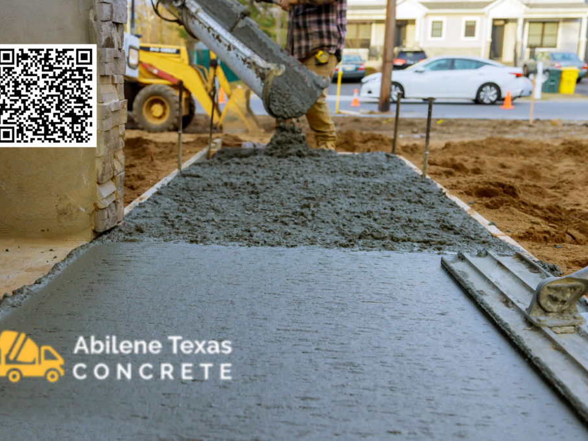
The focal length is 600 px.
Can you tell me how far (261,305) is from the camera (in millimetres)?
2987

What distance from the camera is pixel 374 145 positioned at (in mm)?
8976

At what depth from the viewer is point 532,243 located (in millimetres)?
4571

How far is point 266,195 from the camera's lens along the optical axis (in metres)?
5.16

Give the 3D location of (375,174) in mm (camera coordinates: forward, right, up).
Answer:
(6056, 829, 471)

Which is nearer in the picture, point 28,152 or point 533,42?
point 28,152

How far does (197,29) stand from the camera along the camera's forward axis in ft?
22.1

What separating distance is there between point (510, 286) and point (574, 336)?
1.97 feet

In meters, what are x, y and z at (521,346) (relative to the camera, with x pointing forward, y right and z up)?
(2.58, 0.97, -0.54)

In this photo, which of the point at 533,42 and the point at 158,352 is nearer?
the point at 158,352

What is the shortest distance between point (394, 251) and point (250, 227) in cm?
106

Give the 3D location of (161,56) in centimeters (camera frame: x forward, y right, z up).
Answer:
(1052, -236, 291)

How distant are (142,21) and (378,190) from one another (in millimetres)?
23677

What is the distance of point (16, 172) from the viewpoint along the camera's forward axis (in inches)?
149

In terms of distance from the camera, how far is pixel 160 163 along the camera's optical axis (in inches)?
305

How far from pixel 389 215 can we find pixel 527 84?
49.5ft

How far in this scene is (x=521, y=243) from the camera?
4.50 meters

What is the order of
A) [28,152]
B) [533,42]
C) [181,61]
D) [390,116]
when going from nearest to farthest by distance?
[28,152]
[181,61]
[390,116]
[533,42]

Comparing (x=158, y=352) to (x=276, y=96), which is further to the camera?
(x=276, y=96)

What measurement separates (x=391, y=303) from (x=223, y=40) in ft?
14.7

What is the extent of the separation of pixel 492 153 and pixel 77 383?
301 inches

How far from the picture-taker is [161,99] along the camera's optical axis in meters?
10.5

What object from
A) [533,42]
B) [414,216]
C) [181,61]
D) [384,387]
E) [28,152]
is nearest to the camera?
[384,387]
